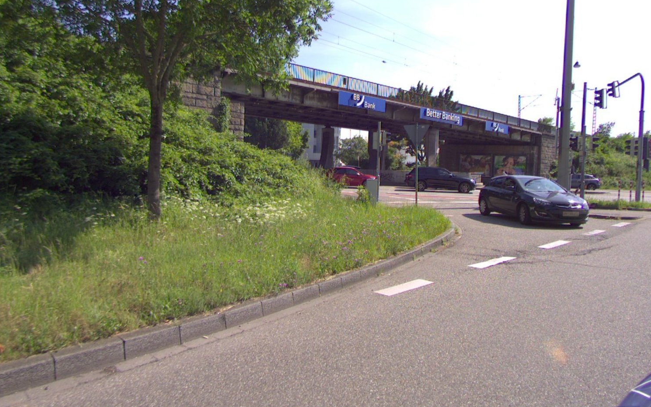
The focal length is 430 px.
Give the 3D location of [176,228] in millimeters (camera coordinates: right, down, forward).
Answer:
(-2769, 442, 7913)

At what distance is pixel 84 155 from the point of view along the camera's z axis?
29.2 feet

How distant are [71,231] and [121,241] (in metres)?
0.75

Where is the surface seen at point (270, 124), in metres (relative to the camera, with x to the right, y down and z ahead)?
(-7.48, -10.29, 57.97)

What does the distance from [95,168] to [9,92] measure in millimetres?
3116

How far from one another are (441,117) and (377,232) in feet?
103

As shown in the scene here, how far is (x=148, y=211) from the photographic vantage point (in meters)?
7.80

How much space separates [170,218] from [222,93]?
1763 cm

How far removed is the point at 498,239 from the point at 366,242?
15.0 ft

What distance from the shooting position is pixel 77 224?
645cm

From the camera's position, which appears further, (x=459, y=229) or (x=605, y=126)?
(x=605, y=126)

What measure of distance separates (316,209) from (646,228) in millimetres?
9708

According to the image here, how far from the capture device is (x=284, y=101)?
27.0m

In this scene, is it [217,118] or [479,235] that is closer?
[479,235]

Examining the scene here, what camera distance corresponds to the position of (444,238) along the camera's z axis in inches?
385

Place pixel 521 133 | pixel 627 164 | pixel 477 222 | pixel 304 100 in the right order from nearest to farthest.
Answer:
pixel 477 222 < pixel 304 100 < pixel 521 133 < pixel 627 164

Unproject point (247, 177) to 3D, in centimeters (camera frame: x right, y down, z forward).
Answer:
(-231, -73, 1255)

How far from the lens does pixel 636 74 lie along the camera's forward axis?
22268mm

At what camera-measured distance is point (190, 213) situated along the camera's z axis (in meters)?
8.71

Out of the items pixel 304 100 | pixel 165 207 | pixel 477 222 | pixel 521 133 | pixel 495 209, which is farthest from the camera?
pixel 521 133

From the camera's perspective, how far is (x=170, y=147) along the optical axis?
11758mm

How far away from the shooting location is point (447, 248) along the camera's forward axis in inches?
360

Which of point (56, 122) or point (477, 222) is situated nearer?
point (56, 122)
